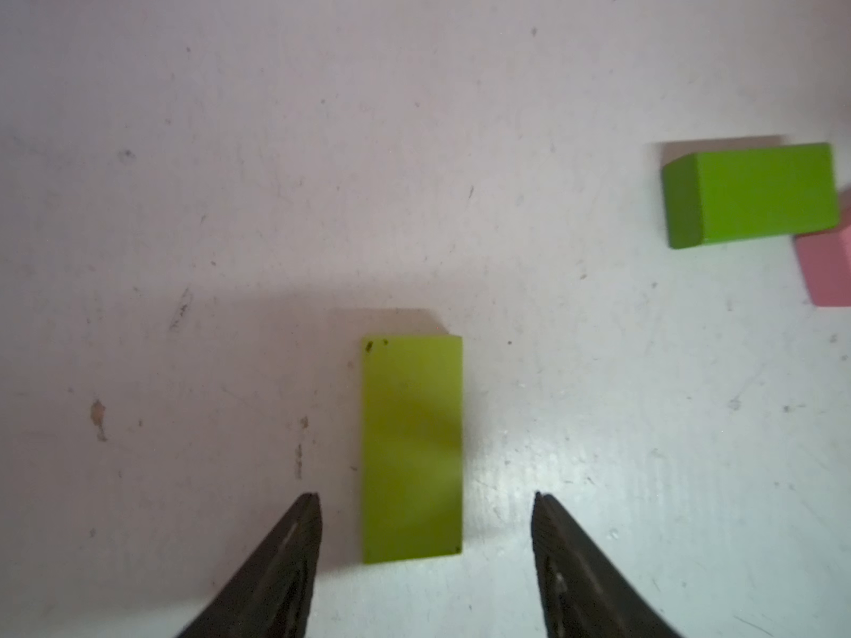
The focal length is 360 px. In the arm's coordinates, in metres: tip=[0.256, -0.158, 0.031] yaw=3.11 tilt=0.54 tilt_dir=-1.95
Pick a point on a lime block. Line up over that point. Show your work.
Lime block: at (410, 442)
Spot straight below the gripper: (418, 504)
Gap right in the picture ≈ -0.002 m
Gap up in the picture ≈ 0.017 m
Picture right, in the arm's axes = (cos(yaw), sin(yaw)) = (cos(3.11), sin(3.11)) = (-1.000, 0.032)
Picture up, in the arm's axes = (-sin(yaw), cos(yaw)) = (-0.032, -1.000)
Move = gap right × picture right + gap up × picture up = -0.002 × (-1.000, 0.032) + 0.017 × (-0.032, -1.000) = (0.001, -0.017) m
Goal = tip + move = (0.256, -0.158) + (0.001, -0.017) = (0.257, -0.175) m
Length of the move = √(0.001² + (-0.017)²) = 0.017 m
Lined up to begin with (within 0.02 m)? 0.017 < 0.02, so yes
